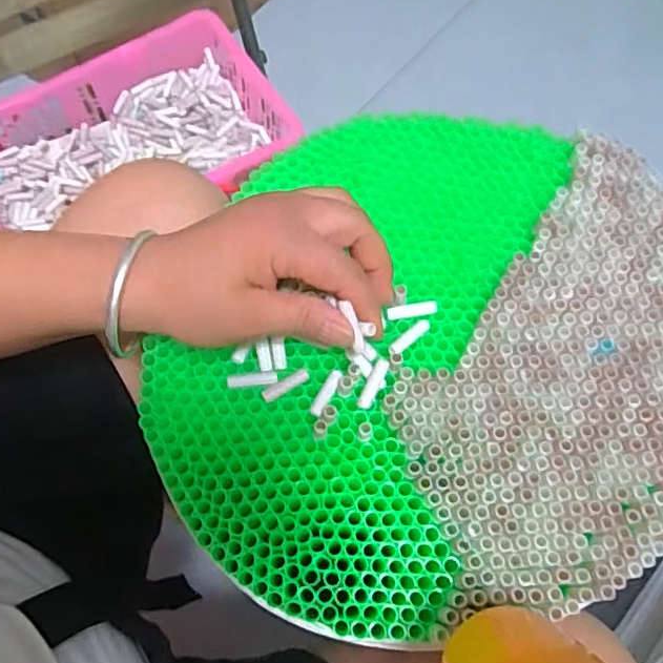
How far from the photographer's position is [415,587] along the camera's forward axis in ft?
0.965

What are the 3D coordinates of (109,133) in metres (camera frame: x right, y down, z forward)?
(-0.250, -0.220, 0.695)

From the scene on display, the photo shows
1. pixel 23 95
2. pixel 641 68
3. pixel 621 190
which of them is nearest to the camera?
pixel 621 190

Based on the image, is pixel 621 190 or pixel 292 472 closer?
pixel 292 472

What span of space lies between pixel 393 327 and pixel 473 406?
64mm

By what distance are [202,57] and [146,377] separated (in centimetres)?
49.4

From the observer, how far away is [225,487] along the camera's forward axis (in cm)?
31.7

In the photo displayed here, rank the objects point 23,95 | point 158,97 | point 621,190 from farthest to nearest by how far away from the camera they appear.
point 158,97 → point 23,95 → point 621,190

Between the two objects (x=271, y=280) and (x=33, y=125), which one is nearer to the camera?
(x=271, y=280)

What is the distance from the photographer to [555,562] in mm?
286

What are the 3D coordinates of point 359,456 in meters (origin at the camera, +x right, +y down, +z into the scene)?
(0.015, 0.069, 0.324)

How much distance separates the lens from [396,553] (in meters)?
0.301

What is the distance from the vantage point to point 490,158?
40.0 cm

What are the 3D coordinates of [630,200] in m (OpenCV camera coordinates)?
(0.177, -0.076, 0.372)

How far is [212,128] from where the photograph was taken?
2.261 feet

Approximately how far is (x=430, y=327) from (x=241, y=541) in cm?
15.8

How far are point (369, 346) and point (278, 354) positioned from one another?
5.1cm

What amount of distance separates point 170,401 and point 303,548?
0.110 meters

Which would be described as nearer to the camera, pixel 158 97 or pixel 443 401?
pixel 443 401

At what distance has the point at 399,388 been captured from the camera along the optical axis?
0.322m

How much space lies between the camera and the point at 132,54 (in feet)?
2.174

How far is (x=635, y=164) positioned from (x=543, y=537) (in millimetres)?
234

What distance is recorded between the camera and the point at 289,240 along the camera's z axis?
28.9 centimetres
